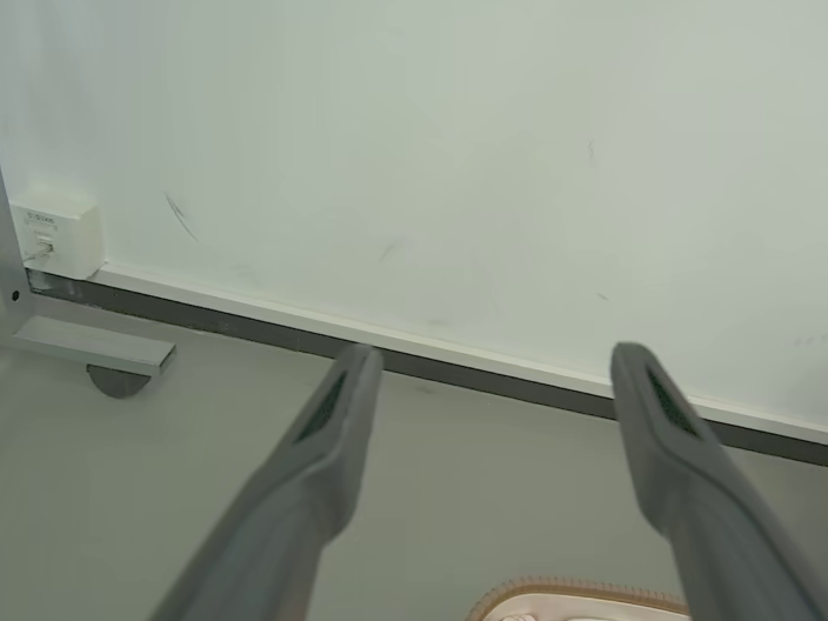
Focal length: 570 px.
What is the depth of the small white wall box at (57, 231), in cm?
72.2
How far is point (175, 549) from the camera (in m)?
0.559
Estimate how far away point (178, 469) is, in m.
0.629
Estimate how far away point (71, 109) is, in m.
0.654
